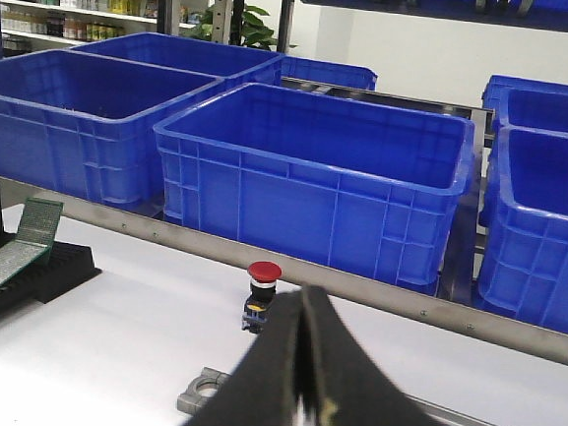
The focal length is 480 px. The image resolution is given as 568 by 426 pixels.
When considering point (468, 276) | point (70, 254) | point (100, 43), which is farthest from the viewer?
point (100, 43)

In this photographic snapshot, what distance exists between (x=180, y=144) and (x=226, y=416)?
62.5 cm

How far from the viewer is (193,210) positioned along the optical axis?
71.5 centimetres

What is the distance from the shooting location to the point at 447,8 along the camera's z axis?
7.170 feet

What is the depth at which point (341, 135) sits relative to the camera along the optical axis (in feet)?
2.946

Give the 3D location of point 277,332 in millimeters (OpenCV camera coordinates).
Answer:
(-1, 22, 92)

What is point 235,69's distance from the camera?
49.68 inches

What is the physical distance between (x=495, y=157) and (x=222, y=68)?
2.620ft

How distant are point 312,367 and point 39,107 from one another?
2.505ft

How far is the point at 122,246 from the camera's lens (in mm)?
727

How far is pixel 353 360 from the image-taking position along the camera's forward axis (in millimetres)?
82

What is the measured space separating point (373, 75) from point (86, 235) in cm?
178.6

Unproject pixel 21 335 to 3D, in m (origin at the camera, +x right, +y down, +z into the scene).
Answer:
(-0.271, 0.127, 0.516)

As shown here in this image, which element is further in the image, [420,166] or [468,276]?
[420,166]

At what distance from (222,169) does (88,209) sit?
0.262 meters

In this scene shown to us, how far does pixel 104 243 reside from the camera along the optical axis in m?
0.728

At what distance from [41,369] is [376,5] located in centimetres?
228.5

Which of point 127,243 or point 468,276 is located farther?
point 127,243

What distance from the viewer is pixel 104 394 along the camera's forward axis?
1.494 ft

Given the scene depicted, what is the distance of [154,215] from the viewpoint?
2.470 ft

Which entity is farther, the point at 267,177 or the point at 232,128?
the point at 232,128

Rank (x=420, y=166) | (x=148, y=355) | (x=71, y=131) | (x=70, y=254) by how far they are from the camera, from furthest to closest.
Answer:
1. (x=420, y=166)
2. (x=71, y=131)
3. (x=70, y=254)
4. (x=148, y=355)

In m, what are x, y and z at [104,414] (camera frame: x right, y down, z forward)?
(-0.155, 0.174, 0.433)
